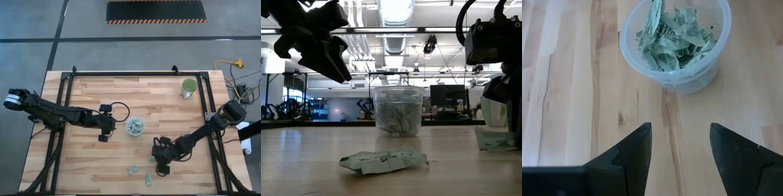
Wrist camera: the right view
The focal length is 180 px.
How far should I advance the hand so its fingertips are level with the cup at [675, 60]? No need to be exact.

For the fingertips to be even with the cup at [675, 60], the arm must advance 3 inches.

